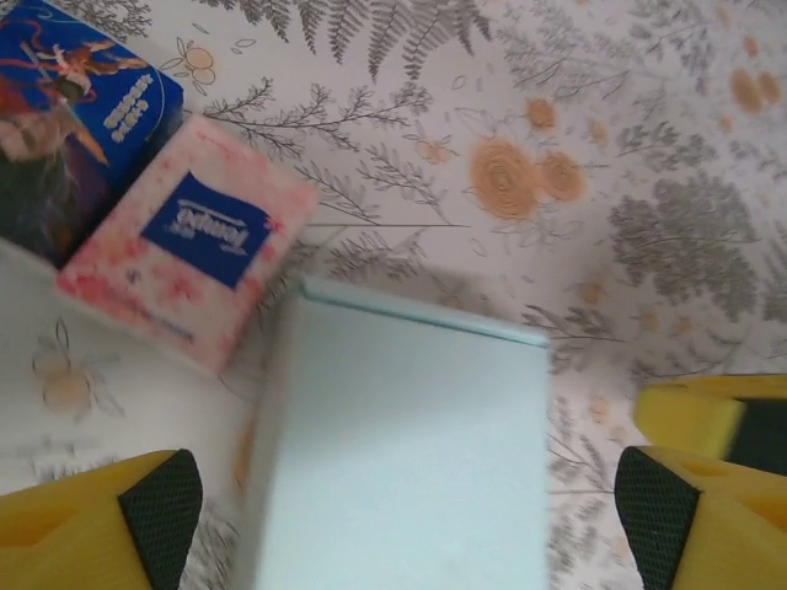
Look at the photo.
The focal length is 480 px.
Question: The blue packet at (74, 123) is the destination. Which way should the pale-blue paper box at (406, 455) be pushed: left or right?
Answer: Left

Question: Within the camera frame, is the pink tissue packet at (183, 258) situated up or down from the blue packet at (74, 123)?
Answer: Down

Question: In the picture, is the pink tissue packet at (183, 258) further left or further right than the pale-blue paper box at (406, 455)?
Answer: Left

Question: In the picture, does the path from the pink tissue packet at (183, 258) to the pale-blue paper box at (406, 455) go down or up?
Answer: Down

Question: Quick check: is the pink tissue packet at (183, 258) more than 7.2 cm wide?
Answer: Nope

